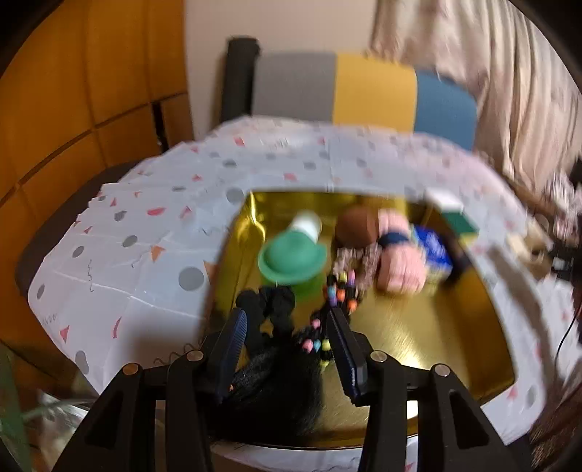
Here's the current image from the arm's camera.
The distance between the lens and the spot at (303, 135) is 58.2 cm.
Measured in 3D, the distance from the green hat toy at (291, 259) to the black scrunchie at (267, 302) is 5.3 cm.
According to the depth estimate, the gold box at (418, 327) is 20.1 cm from the camera.
